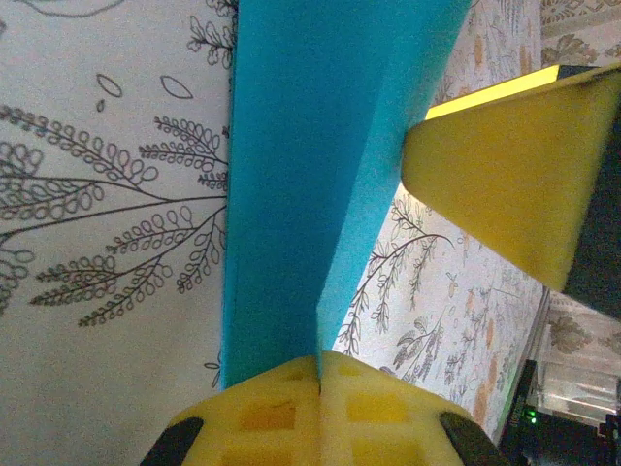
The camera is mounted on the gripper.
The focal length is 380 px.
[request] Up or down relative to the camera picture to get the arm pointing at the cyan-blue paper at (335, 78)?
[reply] up
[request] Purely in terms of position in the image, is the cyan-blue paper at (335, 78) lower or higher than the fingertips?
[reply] higher
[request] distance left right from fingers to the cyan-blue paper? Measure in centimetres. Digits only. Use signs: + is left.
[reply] -0.3
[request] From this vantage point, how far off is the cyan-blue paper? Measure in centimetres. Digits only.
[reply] 8.9
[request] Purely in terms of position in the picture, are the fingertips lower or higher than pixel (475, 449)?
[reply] higher
